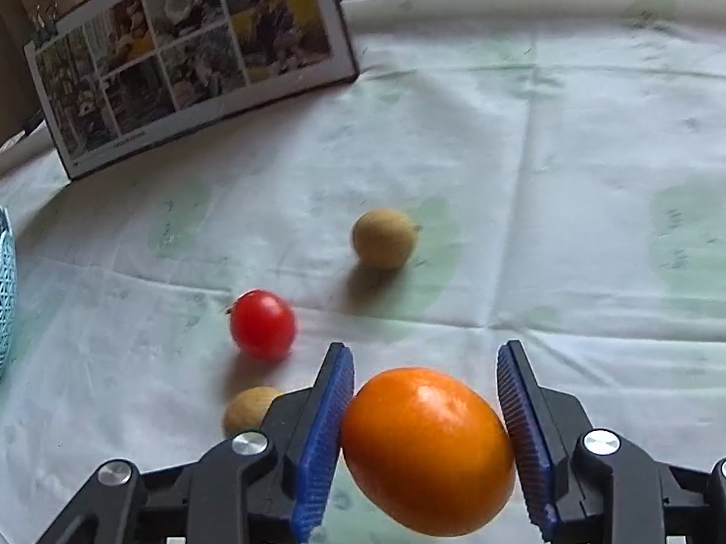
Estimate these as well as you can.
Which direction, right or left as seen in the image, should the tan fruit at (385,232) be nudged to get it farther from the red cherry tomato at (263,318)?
Right.
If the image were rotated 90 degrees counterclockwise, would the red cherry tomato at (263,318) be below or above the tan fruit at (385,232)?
Below.
